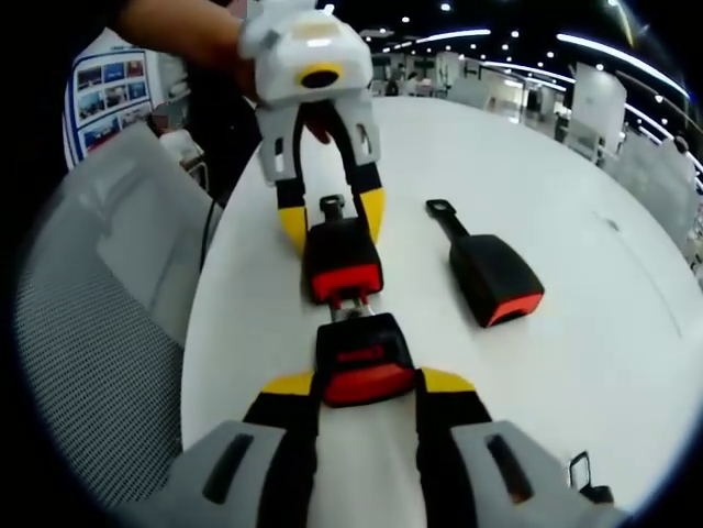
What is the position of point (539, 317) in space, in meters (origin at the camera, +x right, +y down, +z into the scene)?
(0.138, 0.037, 0.135)

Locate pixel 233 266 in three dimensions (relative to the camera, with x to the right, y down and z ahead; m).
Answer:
(-0.119, -0.002, 0.195)

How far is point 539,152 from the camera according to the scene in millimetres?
449

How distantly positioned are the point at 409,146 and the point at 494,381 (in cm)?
41.8

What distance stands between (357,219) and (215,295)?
14.0cm

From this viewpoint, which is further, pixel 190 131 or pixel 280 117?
pixel 190 131

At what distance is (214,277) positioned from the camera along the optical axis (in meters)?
0.19

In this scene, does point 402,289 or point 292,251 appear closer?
point 402,289

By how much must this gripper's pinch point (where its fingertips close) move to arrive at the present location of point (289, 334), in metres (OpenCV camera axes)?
(-0.051, -0.018, 0.020)

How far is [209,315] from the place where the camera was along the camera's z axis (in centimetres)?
15.9

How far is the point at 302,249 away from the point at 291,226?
2.1 centimetres

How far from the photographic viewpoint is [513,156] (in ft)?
1.26

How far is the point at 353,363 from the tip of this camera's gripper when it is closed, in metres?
0.03

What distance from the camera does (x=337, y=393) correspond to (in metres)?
0.10

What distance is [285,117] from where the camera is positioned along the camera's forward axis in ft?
0.47

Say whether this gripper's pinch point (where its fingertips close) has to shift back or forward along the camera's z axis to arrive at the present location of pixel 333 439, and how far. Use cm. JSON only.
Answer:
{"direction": "back", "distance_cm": 2.7}

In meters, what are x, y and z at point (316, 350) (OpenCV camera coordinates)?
(-0.024, 0.045, 0.121)

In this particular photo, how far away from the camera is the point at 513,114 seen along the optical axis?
3581mm

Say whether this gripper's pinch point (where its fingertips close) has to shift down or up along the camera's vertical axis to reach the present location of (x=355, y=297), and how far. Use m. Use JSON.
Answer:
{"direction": "up", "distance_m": 0.043}

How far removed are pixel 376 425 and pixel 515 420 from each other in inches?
3.29

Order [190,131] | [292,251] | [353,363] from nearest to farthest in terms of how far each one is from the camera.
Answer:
1. [353,363]
2. [292,251]
3. [190,131]

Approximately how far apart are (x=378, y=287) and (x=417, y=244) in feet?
0.22

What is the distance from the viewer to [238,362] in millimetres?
131

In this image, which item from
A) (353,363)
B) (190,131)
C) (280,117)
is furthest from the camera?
(190,131)

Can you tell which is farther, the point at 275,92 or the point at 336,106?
the point at 336,106

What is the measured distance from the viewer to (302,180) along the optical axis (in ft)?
0.55

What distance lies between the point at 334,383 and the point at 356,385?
0.01 meters
